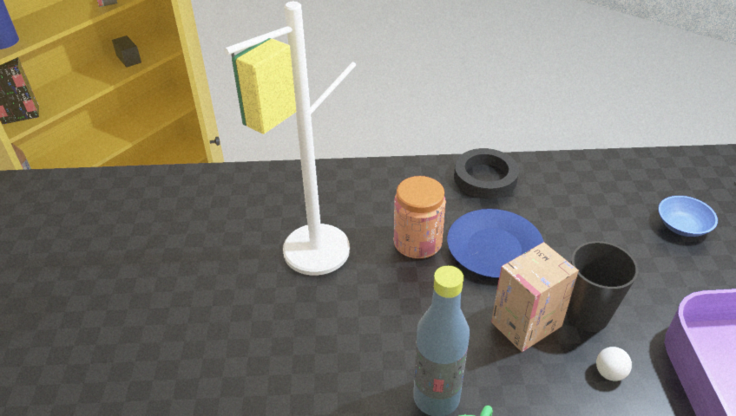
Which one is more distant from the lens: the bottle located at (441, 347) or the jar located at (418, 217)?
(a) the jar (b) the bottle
a

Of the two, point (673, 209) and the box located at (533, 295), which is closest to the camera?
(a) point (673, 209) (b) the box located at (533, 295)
b

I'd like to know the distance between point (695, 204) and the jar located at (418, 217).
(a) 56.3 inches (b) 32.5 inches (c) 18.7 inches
c

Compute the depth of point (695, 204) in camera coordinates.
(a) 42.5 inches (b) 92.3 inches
a

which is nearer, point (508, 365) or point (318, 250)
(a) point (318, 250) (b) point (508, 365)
b

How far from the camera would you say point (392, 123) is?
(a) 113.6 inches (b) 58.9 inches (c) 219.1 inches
a

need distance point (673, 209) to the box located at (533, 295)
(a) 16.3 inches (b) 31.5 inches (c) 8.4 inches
a

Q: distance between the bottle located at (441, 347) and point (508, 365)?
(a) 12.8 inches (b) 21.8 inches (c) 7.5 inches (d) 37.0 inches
c

